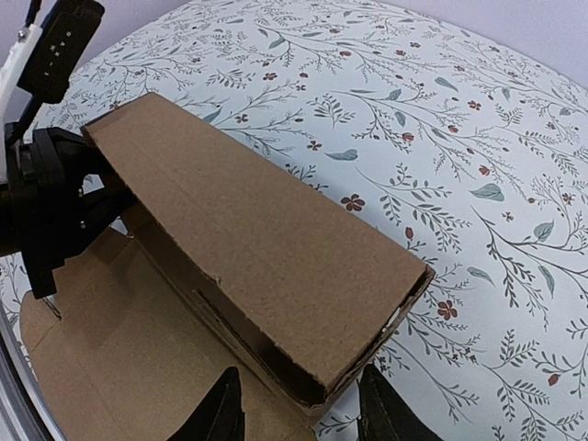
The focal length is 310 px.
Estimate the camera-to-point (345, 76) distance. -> 0.328 m.
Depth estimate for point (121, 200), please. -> 0.177 m.
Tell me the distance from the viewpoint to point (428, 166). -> 0.250 m.
